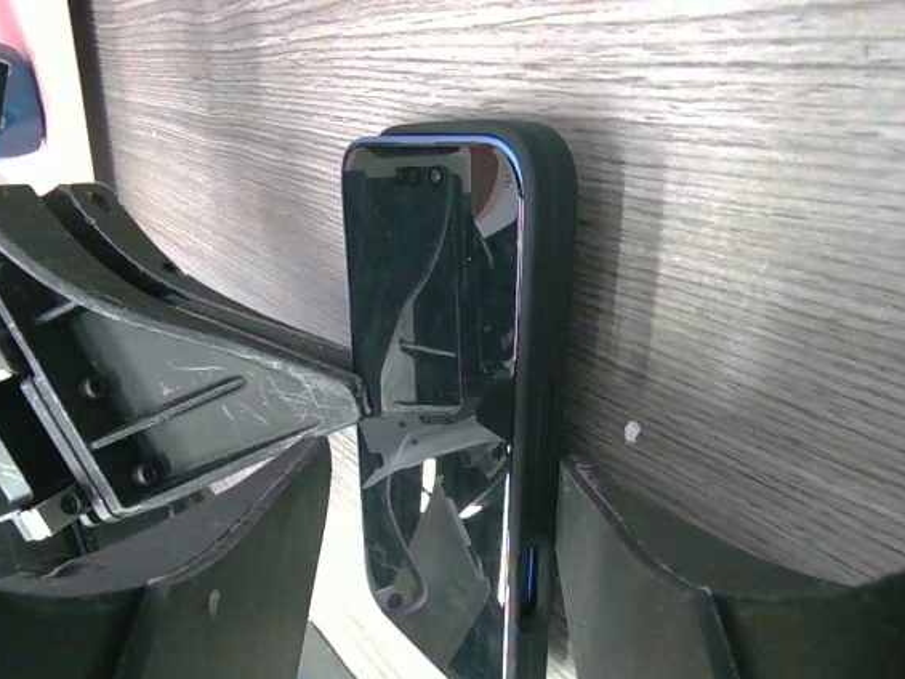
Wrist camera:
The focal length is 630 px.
1. Which way is the black phone case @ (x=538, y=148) from the fingertips, left or right, and how far? Report lengths in centimeters. Use signs: + is left.
-2.0
2. How much further along its pointing direction must the tool tip go to reach the level of the black phone case? Report lengths in centimeters.
2.6
